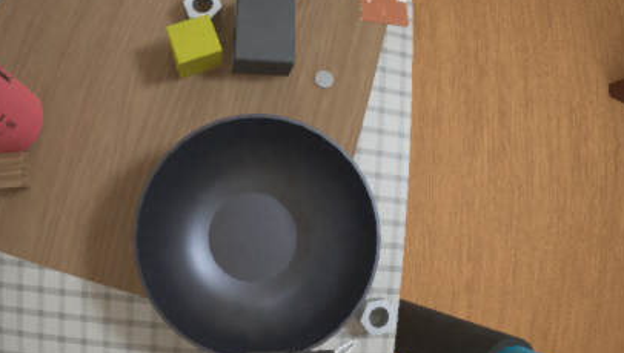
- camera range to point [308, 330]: 34.1 cm
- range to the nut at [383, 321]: 39.5 cm
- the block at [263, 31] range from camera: 37.5 cm
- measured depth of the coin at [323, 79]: 41.8 cm
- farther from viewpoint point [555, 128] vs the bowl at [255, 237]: Point [555, 128]
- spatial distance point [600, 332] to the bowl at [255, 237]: 146.7 cm
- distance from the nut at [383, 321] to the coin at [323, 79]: 23.9 cm
